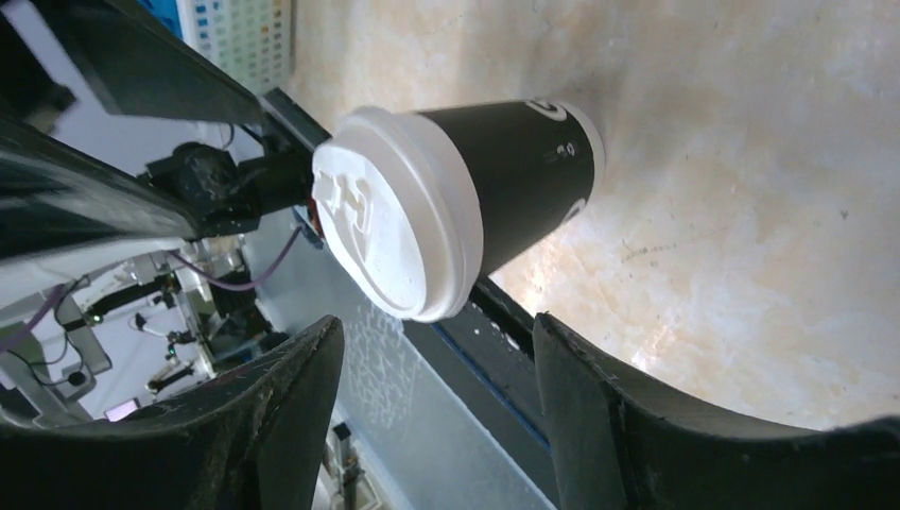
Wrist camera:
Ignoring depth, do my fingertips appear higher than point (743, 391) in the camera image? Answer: yes
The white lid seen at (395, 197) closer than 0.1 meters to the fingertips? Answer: yes
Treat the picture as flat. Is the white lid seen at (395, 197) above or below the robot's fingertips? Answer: above
